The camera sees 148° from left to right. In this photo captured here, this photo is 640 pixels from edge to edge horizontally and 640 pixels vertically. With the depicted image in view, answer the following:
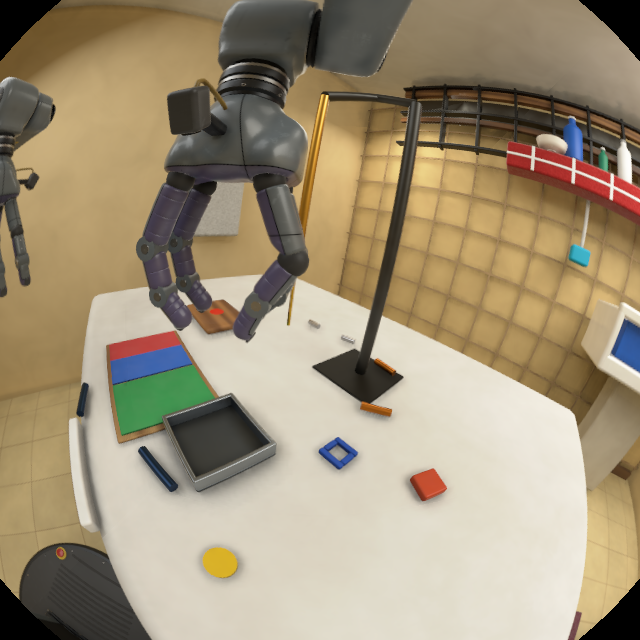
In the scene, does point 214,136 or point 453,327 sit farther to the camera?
point 453,327

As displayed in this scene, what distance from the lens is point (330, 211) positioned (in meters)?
2.310

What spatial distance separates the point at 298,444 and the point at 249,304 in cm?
26.9

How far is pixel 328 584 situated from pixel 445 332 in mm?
2226

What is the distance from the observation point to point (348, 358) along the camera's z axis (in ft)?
1.986

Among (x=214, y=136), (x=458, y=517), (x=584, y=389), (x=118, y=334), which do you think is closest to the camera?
(x=214, y=136)

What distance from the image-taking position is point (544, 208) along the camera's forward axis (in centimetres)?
121.6

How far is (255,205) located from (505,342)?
2321 millimetres

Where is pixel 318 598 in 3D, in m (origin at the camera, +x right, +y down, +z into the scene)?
(-0.002, 0.288, 0.138)

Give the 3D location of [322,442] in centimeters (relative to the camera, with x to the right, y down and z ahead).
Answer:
(0.4, 19.4, 36.0)

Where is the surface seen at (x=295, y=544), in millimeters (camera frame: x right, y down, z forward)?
(-28, 257, 200)

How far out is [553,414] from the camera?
451mm

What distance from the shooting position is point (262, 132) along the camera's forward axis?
12.8 centimetres

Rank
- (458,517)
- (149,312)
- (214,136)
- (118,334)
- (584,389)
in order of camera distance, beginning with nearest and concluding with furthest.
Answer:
(214,136)
(458,517)
(118,334)
(149,312)
(584,389)

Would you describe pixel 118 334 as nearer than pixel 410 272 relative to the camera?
Yes

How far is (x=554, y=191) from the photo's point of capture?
1.109 m

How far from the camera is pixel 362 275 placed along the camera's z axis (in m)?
2.614

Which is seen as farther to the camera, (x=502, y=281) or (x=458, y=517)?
(x=502, y=281)

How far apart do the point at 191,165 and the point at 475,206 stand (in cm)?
221.7

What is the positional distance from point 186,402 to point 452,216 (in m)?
2.249

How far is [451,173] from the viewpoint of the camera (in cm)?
170.3

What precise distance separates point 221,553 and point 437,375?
609mm

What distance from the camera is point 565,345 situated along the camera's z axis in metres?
1.269
